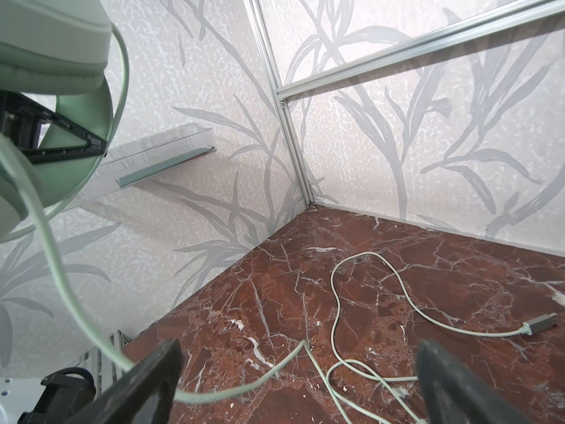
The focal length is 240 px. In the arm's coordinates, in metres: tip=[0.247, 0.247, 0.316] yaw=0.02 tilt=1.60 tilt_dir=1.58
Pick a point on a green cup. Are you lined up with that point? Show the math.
Green cup: pixel (31, 36)
Spot straight below the gripper: below the image
Gap right in the image ≈ -0.108 m
Gap up in the image ≈ 0.100 m
Image right, in the arm's axes = (cos(yaw), sin(yaw)) = (cos(0.02), sin(0.02)) = (1.000, 0.020)
Image up, in the arm's axes = (-sin(yaw), cos(yaw)) = (-0.020, 1.000)
Move = gap right × image right + gap up × image up = -0.108 × (1.000, 0.020) + 0.100 × (-0.020, 1.000) = (-0.110, 0.098) m
Goal = tip + move = (0.247, 0.247) + (-0.110, 0.098) = (0.137, 0.345) m
Distance to move = √((-0.110)² + 0.098²) = 0.147 m
Lined up (within 0.02 m)? 0.147 ≥ 0.02, so no
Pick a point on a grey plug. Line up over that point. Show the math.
Grey plug: pixel (539, 323)
Spot straight below the gripper: below the image
Gap right in the image ≈ 0.286 m
Gap up in the image ≈ 0.183 m
Image right, in the arm's axes = (cos(yaw), sin(yaw)) = (cos(0.02), sin(0.02)) = (1.000, 0.020)
Image up, in the arm's axes = (-sin(yaw), cos(yaw)) = (-0.020, 1.000)
Move = gap right × image right + gap up × image up = 0.286 × (1.000, 0.020) + 0.183 × (-0.020, 1.000) = (0.282, 0.189) m
Goal = tip + move = (0.247, 0.247) + (0.282, 0.189) = (0.529, 0.436) m
Distance to move = √(0.282² + 0.189²) = 0.339 m
Lined up before moving (within 0.02 m)? 0.339 ≥ 0.02, so no
